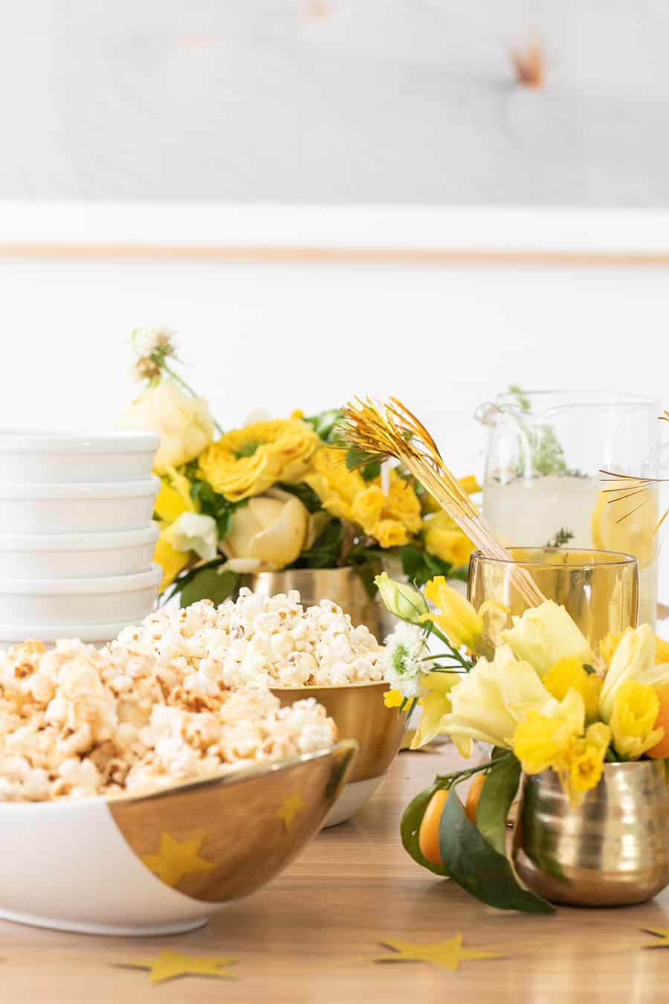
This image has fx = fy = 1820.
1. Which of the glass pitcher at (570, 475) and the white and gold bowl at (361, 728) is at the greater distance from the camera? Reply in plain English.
Given the glass pitcher at (570, 475) and the white and gold bowl at (361, 728), the farther one from the lens is the glass pitcher.
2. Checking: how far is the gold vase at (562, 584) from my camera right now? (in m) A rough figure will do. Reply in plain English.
The gold vase at (562, 584) sits 0.99 m from the camera.
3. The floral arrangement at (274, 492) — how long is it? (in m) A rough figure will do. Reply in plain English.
Taking its longest dimension, the floral arrangement at (274, 492) measures about 0.30 m.
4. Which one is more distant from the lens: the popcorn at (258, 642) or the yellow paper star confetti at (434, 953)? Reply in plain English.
From the camera's viewpoint, the farther of the popcorn at (258, 642) and the yellow paper star confetti at (434, 953) is the popcorn.
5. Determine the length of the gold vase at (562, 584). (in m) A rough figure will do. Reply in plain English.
In real life, the gold vase at (562, 584) is about 0.09 m long.
